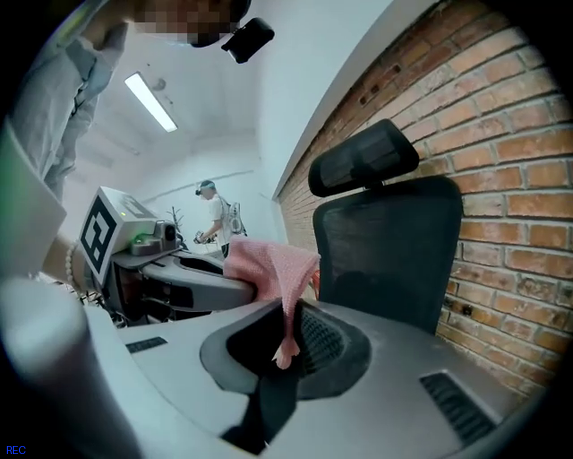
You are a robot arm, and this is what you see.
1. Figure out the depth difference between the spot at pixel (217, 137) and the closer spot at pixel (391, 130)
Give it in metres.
About 2.121 m.
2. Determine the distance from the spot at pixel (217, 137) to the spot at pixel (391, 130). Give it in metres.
They're about 3.253 m apart.
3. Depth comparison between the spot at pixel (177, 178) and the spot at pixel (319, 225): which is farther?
The farther one is the spot at pixel (177, 178).
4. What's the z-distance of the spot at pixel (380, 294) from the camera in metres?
Around 0.361 m.
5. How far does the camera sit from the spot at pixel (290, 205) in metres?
The depth is 1.873 m.
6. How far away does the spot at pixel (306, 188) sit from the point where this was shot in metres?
I'd estimate 1.199 m.
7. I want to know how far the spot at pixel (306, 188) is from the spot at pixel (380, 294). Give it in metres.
Approximately 1.026 m.
